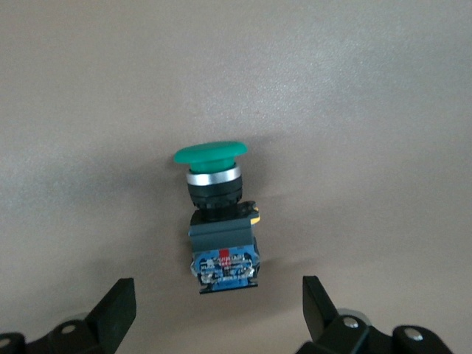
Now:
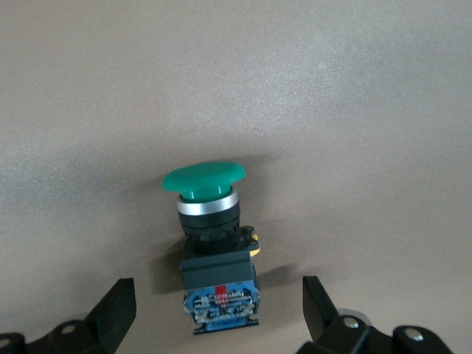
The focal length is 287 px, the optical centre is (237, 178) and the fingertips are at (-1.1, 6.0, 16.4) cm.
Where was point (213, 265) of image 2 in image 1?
[218, 230]
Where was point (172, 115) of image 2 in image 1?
[183, 99]
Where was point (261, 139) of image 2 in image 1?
[262, 122]
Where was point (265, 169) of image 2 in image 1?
[266, 149]
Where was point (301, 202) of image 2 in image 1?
[301, 187]
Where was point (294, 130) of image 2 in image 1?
[293, 114]
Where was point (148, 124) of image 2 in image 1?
[161, 107]
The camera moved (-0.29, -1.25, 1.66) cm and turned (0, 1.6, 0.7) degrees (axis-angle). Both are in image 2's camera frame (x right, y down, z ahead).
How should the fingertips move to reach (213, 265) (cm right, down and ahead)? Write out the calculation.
Same point in image 1: (218, 230)
Lens distortion: small
Without the rotation = (218, 230) rotated by (0, -1.6, -0.7) degrees = (211, 230)
Disparity in y = 230 − 265 = -35 px
Pixels from centre = 230 − 178 = 52 px
Depth = (focal length × move down − pixels from centre × move ahead) ÷ disparity = (287 × (-1.25) − 52 × 1.66) ÷ (-35) = (-358.75 − 86.32) ÷ (-35) = -445.07 ÷ (-35) = 12.7 cm
Right of the camera = (x − centre x) × depth ÷ focal length = (213 − 237) × 12.7 ÷ 287 = -1.1 cm
Down from the camera = (y − centre y) × depth ÷ focal length = (265 − 178) × 12.7 ÷ 287 = 3.8 cm
From the fingertips = (right, down, depth) − fingertips = (-1.1, 3.8, 12.7) − (-1.1, 6.0, 16.4) = (0.0, -2.2, -3.7) cm
Between the fingers? no
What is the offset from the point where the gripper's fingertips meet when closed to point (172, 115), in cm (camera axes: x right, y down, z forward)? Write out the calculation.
Same point in image 1: (183, 99)
Lens distortion: small
Without the rotation = (183, 99) rotated by (0, -1.6, -0.7) degrees = (174, 99)
Disparity in y = 99 − 115 = -16 px
Pixels from centre = 99 − 178 = -79 px
Depth = (focal length × move down − pixels from centre × move ahead) ÷ disparity = (287 × (-1.25) − (-79) × 1.66) ÷ (-16) = (-358.75 − (-131.14)) ÷ (-16) = -227.61 ÷ (-16) = 14.2 cm
Right of the camera = (x − centre x) × depth ÷ focal length = (172 − 237) × 14.2 ÷ 287 = -3.2 cm
Down from the camera = (y − centre y) × depth ÷ focal length = (115 − 178) × 14.2 ÷ 287 = -3.1 cm
From the fingertips = (right, down, depth) − fingertips = (-3.2, -3.1, 14.2) − (-1.1, 6.0, 16.4) = (-2.1, -9.1, -2.2) cm
Between the fingers? no
